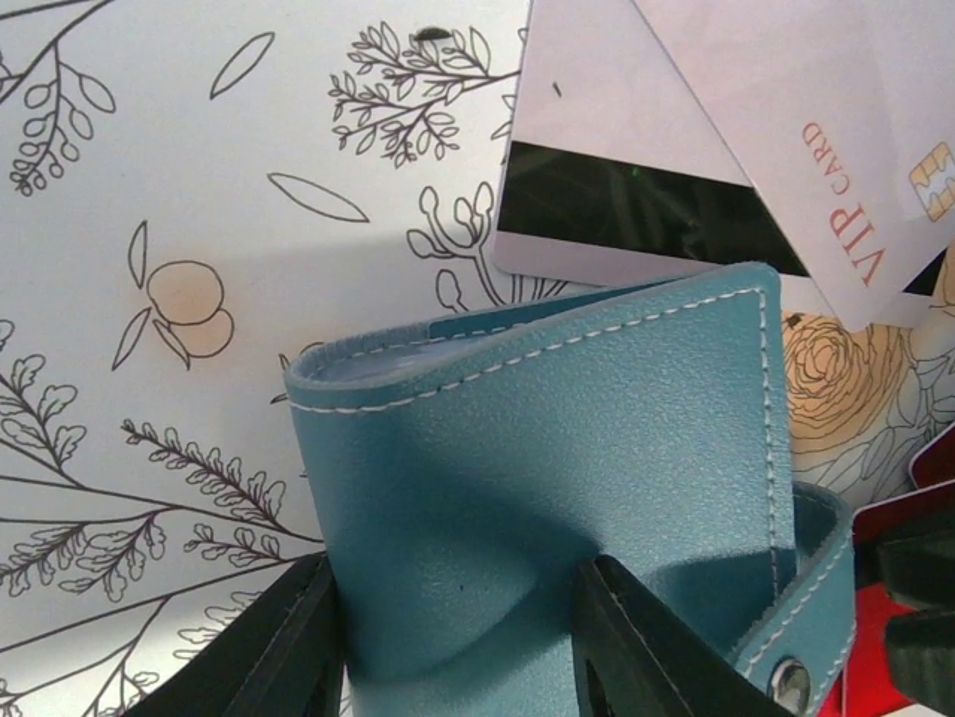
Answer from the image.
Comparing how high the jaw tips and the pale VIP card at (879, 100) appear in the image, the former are lower.
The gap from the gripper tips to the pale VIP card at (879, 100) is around 0.102 m.
